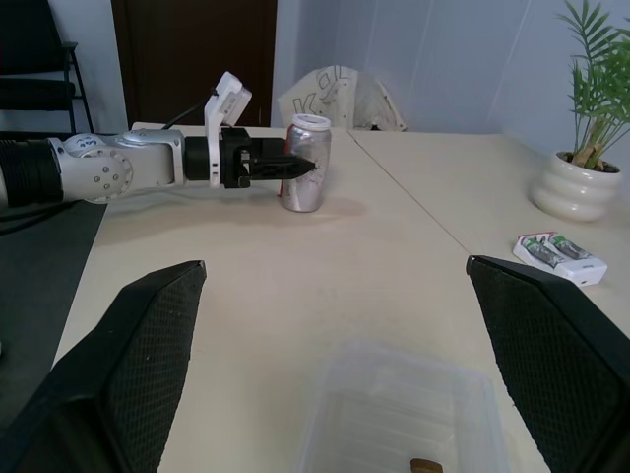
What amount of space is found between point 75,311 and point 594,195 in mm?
617

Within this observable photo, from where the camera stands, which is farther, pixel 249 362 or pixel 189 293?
pixel 249 362

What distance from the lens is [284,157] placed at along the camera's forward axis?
0.421m

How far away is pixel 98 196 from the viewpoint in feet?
1.178

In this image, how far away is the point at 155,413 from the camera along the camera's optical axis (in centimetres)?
6.9

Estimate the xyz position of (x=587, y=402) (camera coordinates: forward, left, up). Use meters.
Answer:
(0.061, -0.044, -0.027)

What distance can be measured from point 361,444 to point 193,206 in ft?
1.038

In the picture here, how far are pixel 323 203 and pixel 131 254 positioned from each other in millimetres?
238

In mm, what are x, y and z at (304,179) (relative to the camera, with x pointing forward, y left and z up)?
(448, 8, 61)

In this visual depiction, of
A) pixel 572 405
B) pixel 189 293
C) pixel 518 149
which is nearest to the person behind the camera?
pixel 572 405

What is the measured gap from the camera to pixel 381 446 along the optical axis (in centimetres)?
23.8

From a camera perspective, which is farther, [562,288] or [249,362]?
[249,362]

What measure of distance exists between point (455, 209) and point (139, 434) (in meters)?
0.533

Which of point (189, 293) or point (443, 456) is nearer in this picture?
point (189, 293)

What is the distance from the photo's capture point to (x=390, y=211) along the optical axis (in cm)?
50.8

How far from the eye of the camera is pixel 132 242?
38.0 cm

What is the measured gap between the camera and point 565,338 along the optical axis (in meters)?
0.066

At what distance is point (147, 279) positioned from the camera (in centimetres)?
7.8

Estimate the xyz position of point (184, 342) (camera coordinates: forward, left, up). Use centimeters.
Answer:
(8.4, 2.8, -2.4)

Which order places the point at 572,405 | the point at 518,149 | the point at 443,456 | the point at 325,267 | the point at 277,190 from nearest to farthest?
1. the point at 572,405
2. the point at 443,456
3. the point at 325,267
4. the point at 277,190
5. the point at 518,149

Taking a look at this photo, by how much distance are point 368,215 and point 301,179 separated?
0.335 ft

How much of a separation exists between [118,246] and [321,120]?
25.0 centimetres

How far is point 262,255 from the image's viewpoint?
0.390 metres
